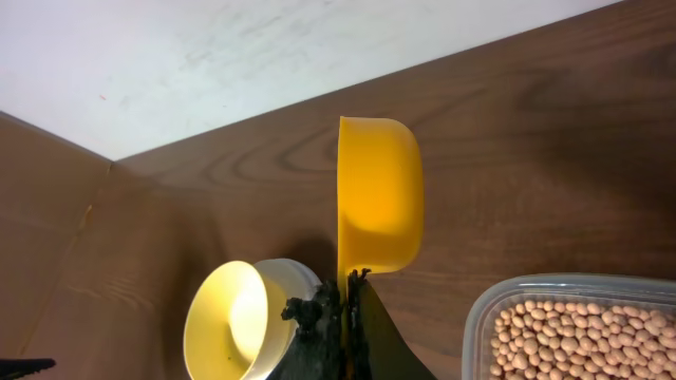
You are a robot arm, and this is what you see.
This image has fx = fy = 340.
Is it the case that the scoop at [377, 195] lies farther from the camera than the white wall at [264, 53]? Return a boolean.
false
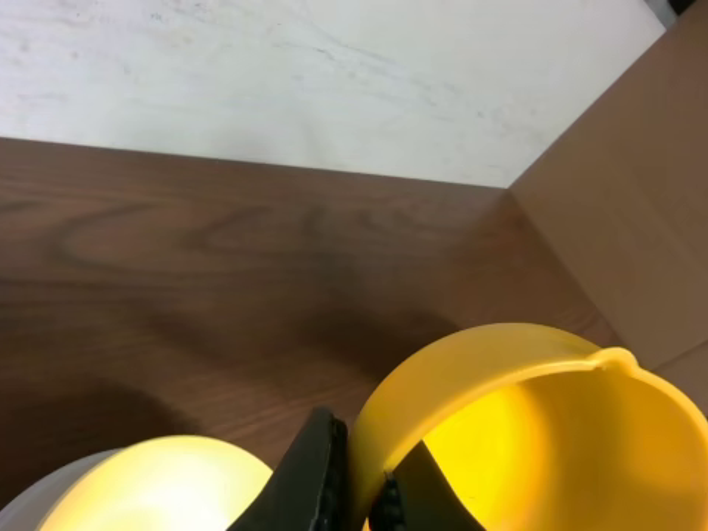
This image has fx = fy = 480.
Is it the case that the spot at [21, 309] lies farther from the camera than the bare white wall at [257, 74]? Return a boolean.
false
